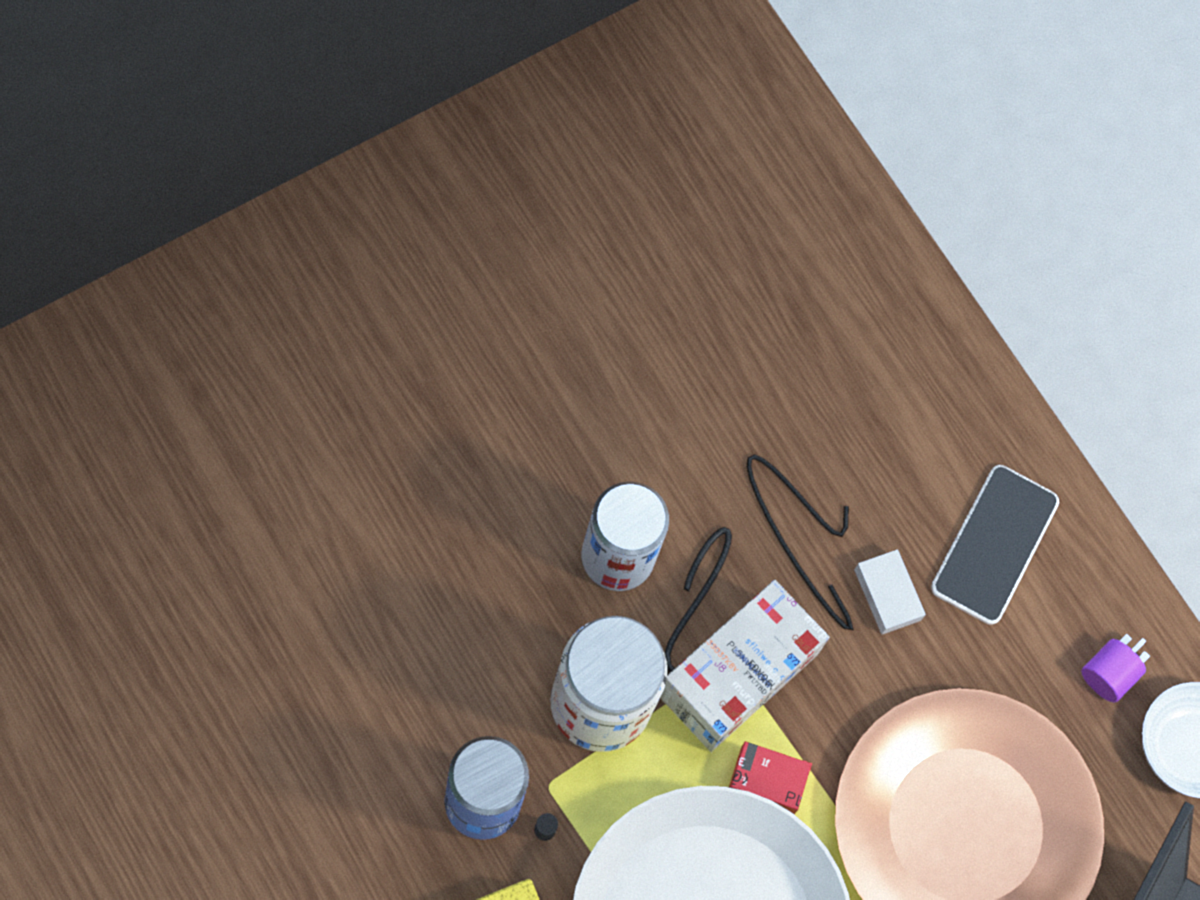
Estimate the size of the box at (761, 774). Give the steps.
Actual size ≈ 6.2 cm
Endpoints: (735, 766), (803, 788)
Apparent size = √((803 − 735)² + (788 − 766)²) = 71 px
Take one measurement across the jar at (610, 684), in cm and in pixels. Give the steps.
Actual size ≈ 8.7 cm
Endpoints: (560, 661), (654, 705)
Apparent size = √((654 − 560)² + (705 − 661)²) = 104 px
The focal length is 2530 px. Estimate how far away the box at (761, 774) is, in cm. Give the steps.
Depth = focal length × actual size / apparent size = 2530 × 6.2 / 71 = 220.9 cm
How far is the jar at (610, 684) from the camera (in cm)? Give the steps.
Depth = focal length × actual size / apparent size = 2530 × 8.7 / 104 = 211.6 cm
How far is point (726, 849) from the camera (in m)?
2.191
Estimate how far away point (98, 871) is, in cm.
214.3
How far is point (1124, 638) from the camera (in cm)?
227.7
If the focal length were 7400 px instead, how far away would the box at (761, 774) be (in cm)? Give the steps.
Depth = focal length × actual size / apparent size = 7400 × 6.2 / 71 = 646.2 cm
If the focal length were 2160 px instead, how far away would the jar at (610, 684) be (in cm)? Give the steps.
Depth = focal length × actual size / apparent size = 2160 × 8.7 / 104 = 180.7 cm
